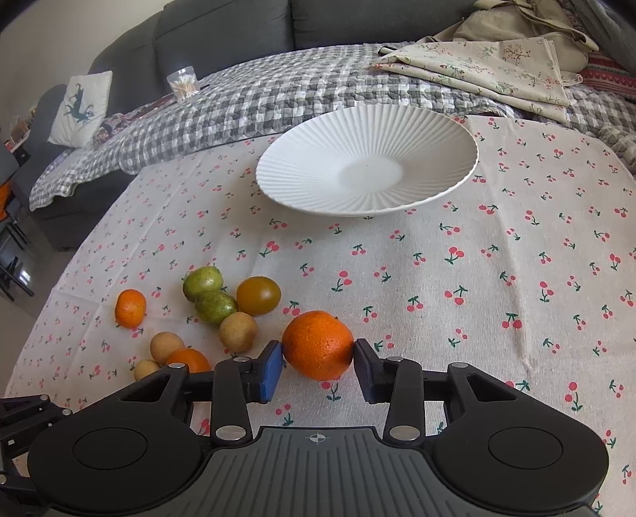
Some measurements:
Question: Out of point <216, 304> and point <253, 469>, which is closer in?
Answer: point <253, 469>

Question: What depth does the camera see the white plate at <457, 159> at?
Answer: 0.233 m

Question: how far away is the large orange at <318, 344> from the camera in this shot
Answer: 0.127 m

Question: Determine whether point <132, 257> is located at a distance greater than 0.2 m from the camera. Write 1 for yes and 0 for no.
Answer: 1

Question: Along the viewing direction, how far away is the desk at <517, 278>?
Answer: 0.180 m

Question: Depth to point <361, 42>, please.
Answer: 0.638 m

